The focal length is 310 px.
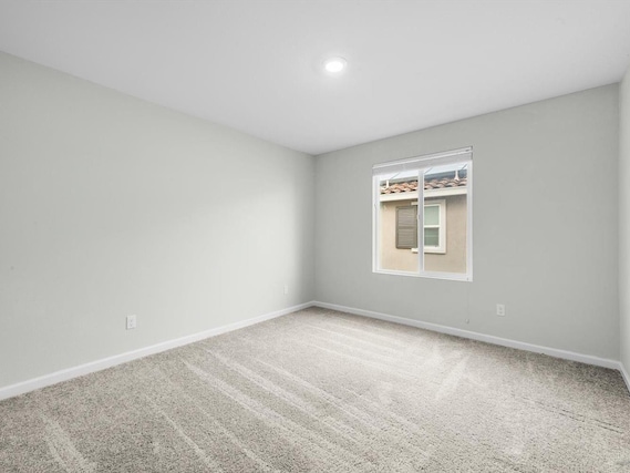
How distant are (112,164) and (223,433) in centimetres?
225

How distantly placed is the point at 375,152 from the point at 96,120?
10.1 ft

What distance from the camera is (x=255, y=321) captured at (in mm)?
3787

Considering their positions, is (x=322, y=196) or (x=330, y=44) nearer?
(x=330, y=44)

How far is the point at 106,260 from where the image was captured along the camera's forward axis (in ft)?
8.16

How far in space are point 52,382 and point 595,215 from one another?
14.8 feet

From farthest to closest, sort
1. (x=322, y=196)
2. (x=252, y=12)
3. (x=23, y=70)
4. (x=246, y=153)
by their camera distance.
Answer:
(x=322, y=196)
(x=246, y=153)
(x=23, y=70)
(x=252, y=12)

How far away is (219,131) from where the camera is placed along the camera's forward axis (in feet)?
11.1

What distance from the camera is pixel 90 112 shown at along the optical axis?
2393 millimetres

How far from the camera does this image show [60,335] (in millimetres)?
2227

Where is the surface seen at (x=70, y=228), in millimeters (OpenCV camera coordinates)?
(-1892, -59, 2280)

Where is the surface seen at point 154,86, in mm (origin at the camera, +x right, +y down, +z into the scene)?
(-1356, -1257, 2521)

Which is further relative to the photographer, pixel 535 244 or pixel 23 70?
pixel 535 244

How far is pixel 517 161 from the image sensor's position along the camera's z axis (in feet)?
10.1

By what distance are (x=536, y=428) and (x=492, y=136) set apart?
2.57m

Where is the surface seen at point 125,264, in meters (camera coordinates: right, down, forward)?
(-1.66, 0.24, 2.60)

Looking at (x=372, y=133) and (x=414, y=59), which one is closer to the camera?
(x=414, y=59)

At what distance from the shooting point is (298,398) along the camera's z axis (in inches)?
83.4

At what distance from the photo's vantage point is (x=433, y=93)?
2.74 m

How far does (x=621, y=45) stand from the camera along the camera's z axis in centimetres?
211

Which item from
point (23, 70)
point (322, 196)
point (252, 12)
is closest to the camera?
point (252, 12)

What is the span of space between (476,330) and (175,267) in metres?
3.18

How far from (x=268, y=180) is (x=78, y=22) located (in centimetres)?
244
